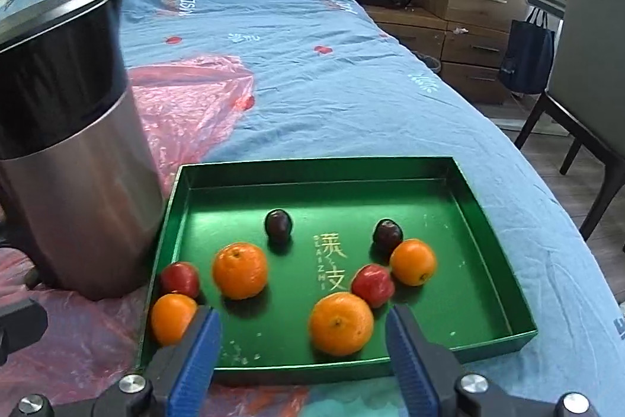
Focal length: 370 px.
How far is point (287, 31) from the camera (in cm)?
81.4
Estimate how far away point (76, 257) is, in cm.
25.1
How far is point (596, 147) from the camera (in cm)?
74.0
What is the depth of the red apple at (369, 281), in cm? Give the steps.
True size ≈ 3.2 cm
Edges: (357, 271), (390, 297)
Size in pixels = √((390 - 357)² + (297 - 271)²) = 42 px
Depth = focal length · true size / size in pixels = 370 · 3.2 / 42 = 28.2 cm
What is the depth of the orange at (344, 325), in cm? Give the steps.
True size ≈ 4.4 cm
Edges: (311, 314), (371, 334)
Size in pixels = √((371 - 311)² + (334 - 314)²) = 63 px
Depth = focal length · true size / size in pixels = 370 · 4.4 / 63 = 25.8 cm
